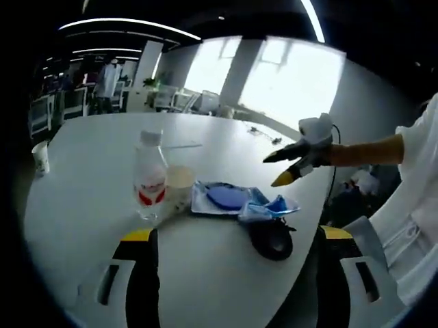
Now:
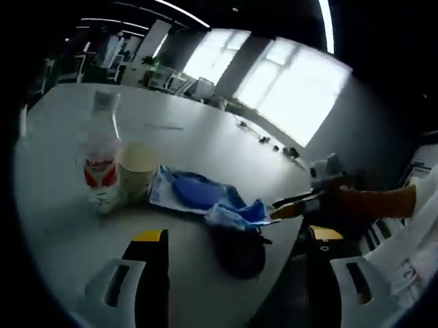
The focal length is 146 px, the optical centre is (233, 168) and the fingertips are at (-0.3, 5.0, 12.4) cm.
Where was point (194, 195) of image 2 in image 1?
[226, 200]
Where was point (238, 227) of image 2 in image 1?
[266, 217]
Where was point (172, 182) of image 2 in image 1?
[206, 192]
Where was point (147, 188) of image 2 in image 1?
[188, 200]
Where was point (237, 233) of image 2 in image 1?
[266, 222]
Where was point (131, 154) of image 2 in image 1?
[175, 175]
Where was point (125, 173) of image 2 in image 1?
[170, 190]
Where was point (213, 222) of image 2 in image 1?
[246, 218]
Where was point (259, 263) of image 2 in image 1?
[288, 248]
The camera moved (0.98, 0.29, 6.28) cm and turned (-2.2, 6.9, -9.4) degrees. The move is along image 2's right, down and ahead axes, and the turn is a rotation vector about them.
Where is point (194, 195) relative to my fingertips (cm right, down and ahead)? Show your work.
Match in image 1: (226, 200)
Lens distortion: too large to triangulate
Estimated depth ≈ 29.0 cm
Right of the camera ≈ -8.1 cm
Down from the camera ≈ 5.6 cm
From the fingertips = (right, down, depth) - fingertips = (-8.1, 5.6, 29.0) - (-0.3, 5.0, 12.4) = (-7.8, 0.6, 16.6) cm
Would the fingertips close on that exact spot? no
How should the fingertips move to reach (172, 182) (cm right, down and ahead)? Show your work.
Match in image 1: (206, 192)
Lens distortion: too large to triangulate
Estimated depth ≈ 28.9 cm
Right of the camera ≈ -12.8 cm
Down from the camera ≈ 2.8 cm
From the fingertips = (right, down, depth) - fingertips = (-12.8, 2.8, 28.9) - (-0.3, 5.0, 12.4) = (-12.5, -2.2, 16.5) cm
Would the fingertips close on that exact spot? no
